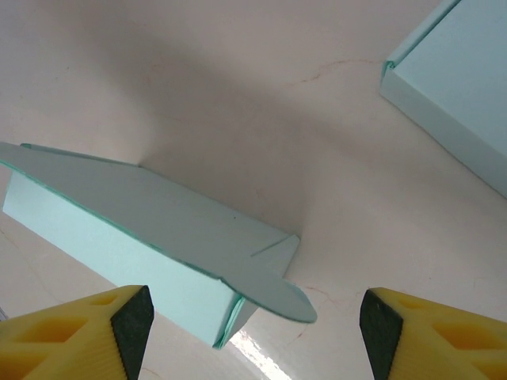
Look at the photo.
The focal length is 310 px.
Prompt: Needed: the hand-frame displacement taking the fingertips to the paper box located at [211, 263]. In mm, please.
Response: left: 16 mm, up: 0 mm, forward: 17 mm

